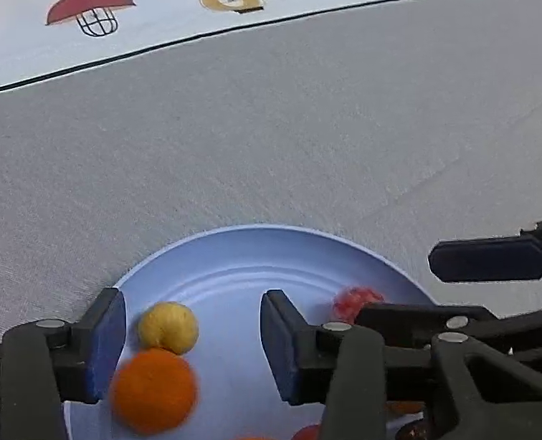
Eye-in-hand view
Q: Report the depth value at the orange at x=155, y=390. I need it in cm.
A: 20.9
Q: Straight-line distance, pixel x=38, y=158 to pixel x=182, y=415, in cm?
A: 18.4
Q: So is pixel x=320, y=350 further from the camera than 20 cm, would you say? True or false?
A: false
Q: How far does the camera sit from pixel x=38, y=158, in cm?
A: 30.3
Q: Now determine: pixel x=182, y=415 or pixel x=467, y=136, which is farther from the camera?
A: pixel x=467, y=136
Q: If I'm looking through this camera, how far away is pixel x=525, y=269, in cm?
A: 19.5
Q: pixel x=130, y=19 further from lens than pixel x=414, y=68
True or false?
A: false
